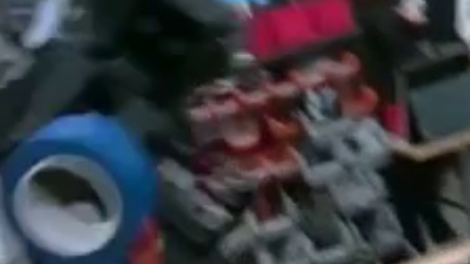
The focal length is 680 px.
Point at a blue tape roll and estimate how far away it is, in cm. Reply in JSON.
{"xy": [82, 149], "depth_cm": 26.7}
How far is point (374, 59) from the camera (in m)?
2.338
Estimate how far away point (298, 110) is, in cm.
232.2
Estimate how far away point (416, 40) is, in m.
2.370
